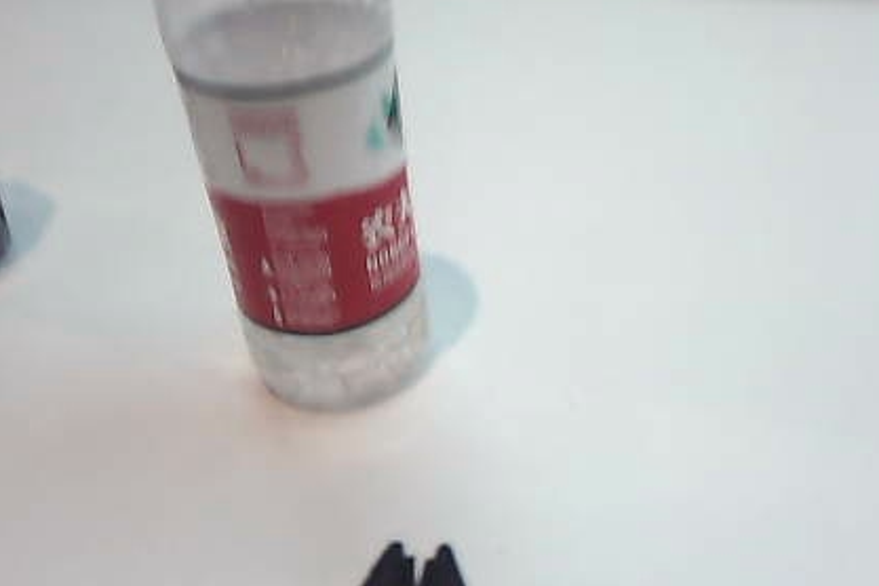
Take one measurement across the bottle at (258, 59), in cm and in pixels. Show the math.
Actual size ≈ 6.0 cm
Edge pixels: (175, 73), (391, 37)
Size in pixels = √((391 - 175)² + (73 - 37)²) = 219 px
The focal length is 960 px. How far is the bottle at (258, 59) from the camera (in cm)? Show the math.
Depth = focal length · actual size / size in pixels = 960 · 6.0 / 219 = 26.3 cm
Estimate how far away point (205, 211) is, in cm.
43.2
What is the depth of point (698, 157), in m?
0.456
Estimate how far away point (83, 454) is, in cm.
31.9
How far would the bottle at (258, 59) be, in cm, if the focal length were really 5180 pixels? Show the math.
Depth = focal length · actual size / size in pixels = 5180 · 6.0 / 219 = 141.9 cm
